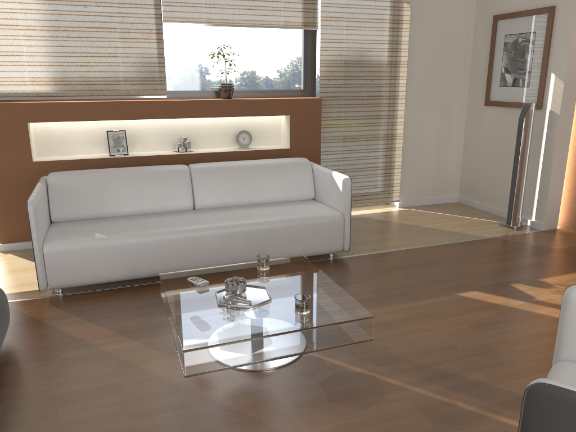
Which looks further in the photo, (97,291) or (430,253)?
(430,253)

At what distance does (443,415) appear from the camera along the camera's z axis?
213 centimetres

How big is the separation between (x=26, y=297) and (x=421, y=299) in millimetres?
2582

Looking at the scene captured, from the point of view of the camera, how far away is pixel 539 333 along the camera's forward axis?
2.81 m

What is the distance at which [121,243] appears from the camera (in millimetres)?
3305

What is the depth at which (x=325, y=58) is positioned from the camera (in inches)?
189

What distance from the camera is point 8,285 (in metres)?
3.47

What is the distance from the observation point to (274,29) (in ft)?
15.9

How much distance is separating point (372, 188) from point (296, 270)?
264 centimetres

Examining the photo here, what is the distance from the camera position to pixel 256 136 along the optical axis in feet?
16.2

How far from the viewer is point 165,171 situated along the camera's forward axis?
3945 mm

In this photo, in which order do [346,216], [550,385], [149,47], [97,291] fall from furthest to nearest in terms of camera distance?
[149,47] → [346,216] → [97,291] → [550,385]

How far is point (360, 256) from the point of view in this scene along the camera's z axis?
401 centimetres

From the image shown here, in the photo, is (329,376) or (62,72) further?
(62,72)

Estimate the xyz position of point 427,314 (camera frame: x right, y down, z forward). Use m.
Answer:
(0.85, 0.60, 3.03)

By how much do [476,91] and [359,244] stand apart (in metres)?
2.36

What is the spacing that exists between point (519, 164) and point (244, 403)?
360 centimetres

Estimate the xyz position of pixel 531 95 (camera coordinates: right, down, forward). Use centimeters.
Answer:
(228, -113, 467)

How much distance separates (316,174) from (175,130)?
1.42m

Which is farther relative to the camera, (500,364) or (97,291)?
(97,291)

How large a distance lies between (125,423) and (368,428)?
3.30ft

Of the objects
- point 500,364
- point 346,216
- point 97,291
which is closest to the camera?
point 500,364

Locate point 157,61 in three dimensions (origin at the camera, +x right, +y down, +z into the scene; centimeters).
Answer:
(-112, -133, 429)
